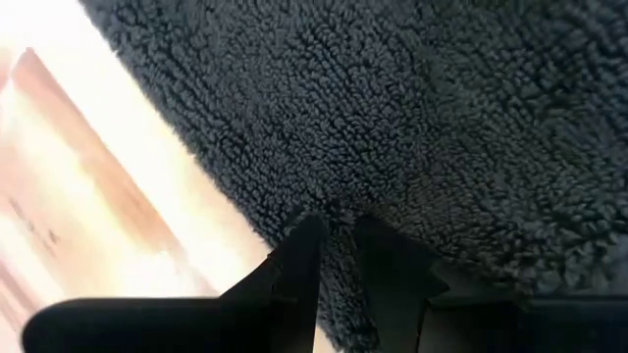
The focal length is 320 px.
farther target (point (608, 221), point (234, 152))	Point (234, 152).
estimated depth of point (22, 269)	18.4 cm.
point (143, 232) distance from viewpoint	14.9 cm.
